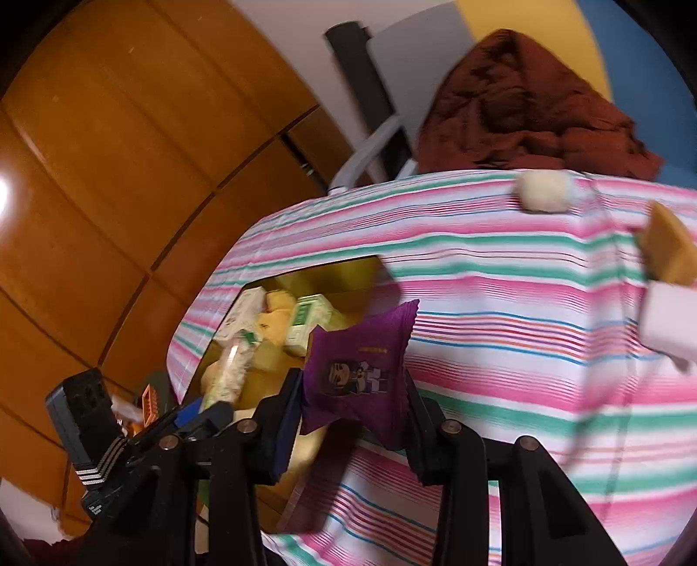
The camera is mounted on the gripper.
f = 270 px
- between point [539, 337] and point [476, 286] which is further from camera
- Point [476, 286] is farther.
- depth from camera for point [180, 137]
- It's 668 mm away.
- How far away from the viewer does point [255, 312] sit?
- That's 372 mm.
